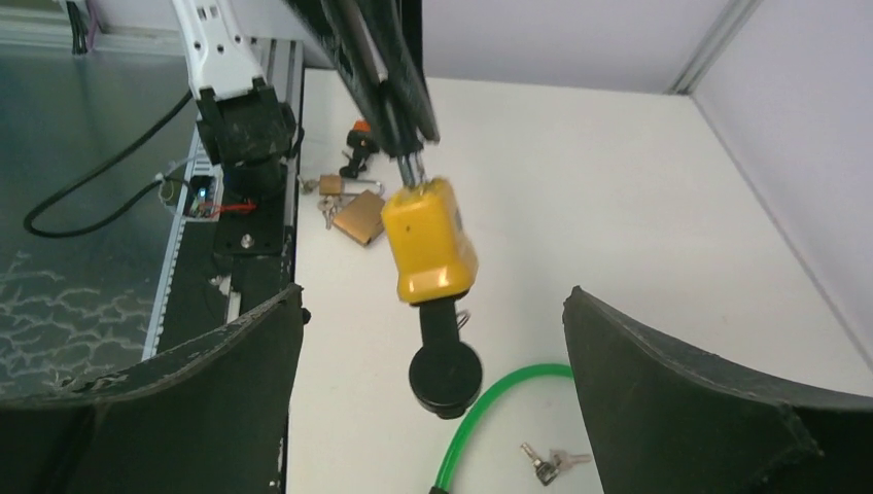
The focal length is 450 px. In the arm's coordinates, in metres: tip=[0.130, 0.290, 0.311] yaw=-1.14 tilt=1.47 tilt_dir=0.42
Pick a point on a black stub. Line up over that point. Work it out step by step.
Black stub: pixel (447, 364)
Going straight down, the gripper lands at: (435, 297)
Gap right in the picture ≈ 0.003 m
Gap up in the picture ≈ -0.025 m
Picture right, in the arm's axes = (cos(yaw), sin(yaw)) = (cos(-1.14), sin(-1.14)) = (0.418, -0.909)
Picture up, in the arm's axes = (-sin(yaw), cos(yaw)) = (0.909, 0.418)
Move = gap right × picture right + gap up × picture up = 0.003 × (0.418, -0.909) + (-0.025) × (0.909, 0.418) = (-0.021, -0.013) m
New position = tip + move = (0.130, 0.290) + (-0.021, -0.013) = (0.109, 0.277) m
Distance to move = √((-0.021)² + (-0.013)²) = 0.025 m
Lined up before the move (within 0.02 m)? 0.025 ≥ 0.02, so no
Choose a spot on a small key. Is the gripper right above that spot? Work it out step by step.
Small key: pixel (565, 460)
Going straight down, the gripper lands at: (435, 297)
Gap right in the picture ≈ 0.171 m
Gap up in the picture ≈ -0.007 m
Picture right, in the arm's axes = (cos(yaw), sin(yaw)) = (cos(-1.14), sin(-1.14)) = (0.418, -0.909)
Picture up, in the arm's axes = (-sin(yaw), cos(yaw)) = (0.909, 0.418)
Move = gap right × picture right + gap up × picture up = 0.171 × (0.418, -0.909) + (-0.007) × (0.909, 0.418) = (0.065, -0.158) m
New position = tip + move = (0.130, 0.290) + (0.065, -0.158) = (0.195, 0.132) m
Distance to move = √(0.065² + (-0.158)²) = 0.171 m
Lined up (within 0.02 m)? 0.171 ≥ 0.02, so no
